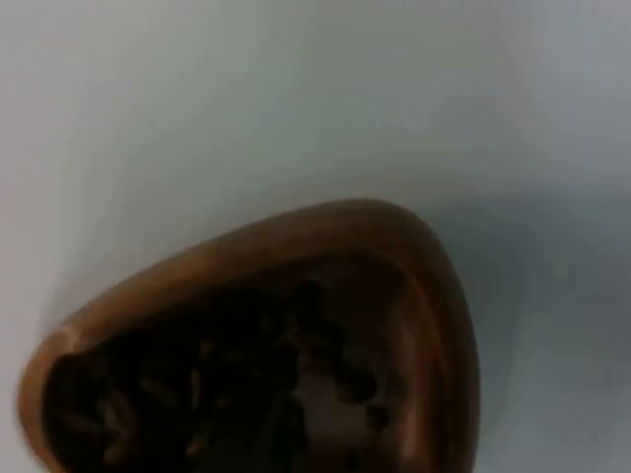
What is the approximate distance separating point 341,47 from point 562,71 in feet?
0.17

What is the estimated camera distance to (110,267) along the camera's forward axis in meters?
0.15

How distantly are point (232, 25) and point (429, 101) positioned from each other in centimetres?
5.0

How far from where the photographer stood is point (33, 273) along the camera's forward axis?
147 mm

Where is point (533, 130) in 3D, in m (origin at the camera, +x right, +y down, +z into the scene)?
(0.052, -0.029, 0.143)

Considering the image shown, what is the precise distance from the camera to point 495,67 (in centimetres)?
14.2

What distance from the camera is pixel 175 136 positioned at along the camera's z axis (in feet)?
0.47

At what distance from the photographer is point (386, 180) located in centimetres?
14.4

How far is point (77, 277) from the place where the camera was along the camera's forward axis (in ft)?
0.48

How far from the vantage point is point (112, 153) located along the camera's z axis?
5.70 inches

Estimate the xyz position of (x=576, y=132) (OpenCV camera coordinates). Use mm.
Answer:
(62, -29, 143)

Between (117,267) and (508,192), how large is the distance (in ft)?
0.31

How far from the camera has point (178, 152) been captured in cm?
14.5

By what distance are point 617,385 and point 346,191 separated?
0.08 meters
